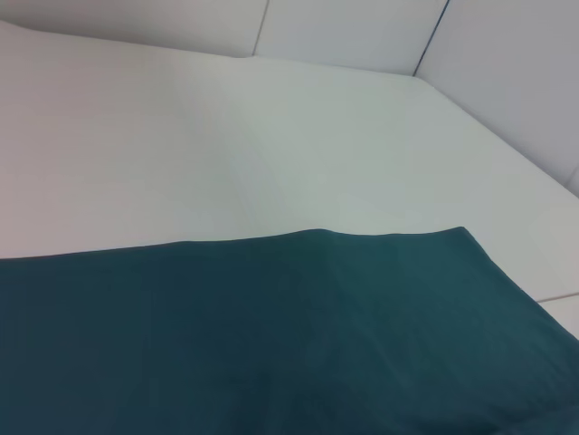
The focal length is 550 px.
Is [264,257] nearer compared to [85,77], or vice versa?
[264,257]

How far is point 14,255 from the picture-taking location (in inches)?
16.06

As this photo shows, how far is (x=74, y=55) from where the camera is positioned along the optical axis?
707 millimetres

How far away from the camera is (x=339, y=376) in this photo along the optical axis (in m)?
0.410

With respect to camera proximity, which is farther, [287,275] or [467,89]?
[467,89]

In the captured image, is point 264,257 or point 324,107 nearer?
point 264,257

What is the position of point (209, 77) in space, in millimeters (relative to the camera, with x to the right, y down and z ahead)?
(-105, -204, 787)

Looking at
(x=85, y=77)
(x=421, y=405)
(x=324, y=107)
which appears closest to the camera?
(x=421, y=405)

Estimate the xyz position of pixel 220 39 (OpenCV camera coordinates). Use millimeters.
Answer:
(-98, -282, 861)

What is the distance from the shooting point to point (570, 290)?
24.56 inches

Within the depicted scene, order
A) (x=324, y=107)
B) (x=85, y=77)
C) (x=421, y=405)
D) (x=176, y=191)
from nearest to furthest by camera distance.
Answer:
1. (x=421, y=405)
2. (x=176, y=191)
3. (x=85, y=77)
4. (x=324, y=107)

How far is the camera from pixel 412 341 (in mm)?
467

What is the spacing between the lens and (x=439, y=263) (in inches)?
22.87

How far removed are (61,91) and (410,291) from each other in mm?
438

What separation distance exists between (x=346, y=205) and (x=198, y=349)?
28.6 cm

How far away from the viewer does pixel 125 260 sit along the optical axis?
0.436 meters

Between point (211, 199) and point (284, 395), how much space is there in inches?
8.96

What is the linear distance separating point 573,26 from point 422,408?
703 millimetres

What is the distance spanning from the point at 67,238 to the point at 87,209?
0.043 metres

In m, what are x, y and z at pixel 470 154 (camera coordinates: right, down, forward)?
(0.293, -0.104, 0.868)

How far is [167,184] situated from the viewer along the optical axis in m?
0.540

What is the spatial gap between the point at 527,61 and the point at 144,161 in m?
0.680

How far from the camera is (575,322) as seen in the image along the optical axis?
57.4 centimetres
